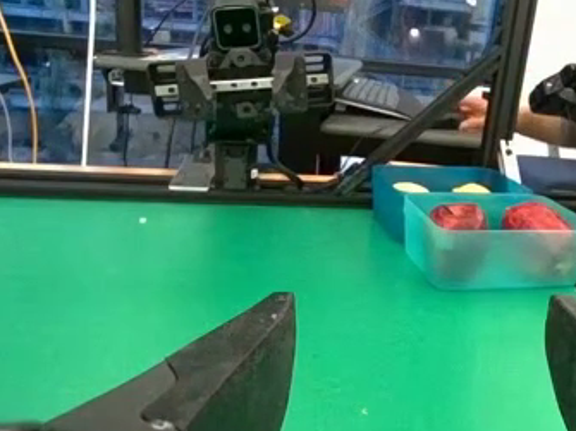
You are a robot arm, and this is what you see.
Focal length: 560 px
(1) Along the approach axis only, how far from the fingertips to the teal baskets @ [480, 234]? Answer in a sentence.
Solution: The remaining forward travel before the fingers are even with the teal baskets @ [480, 234] is 402 mm.
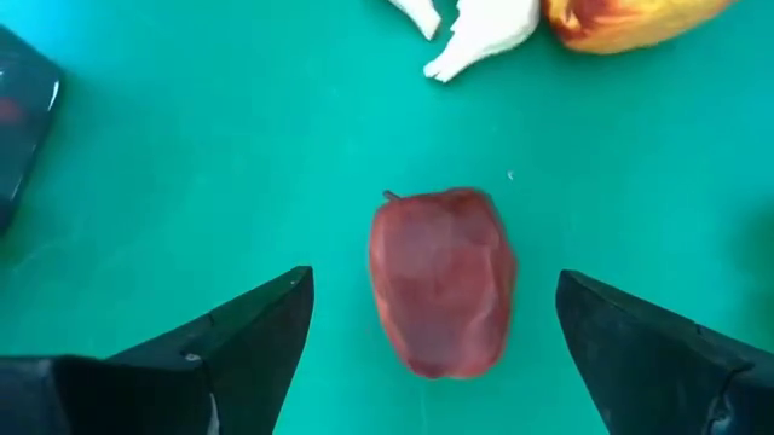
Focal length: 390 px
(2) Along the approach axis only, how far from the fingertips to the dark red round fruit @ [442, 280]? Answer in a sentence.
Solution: The remaining forward travel before the fingers are even with the dark red round fruit @ [442, 280] is 38 mm.
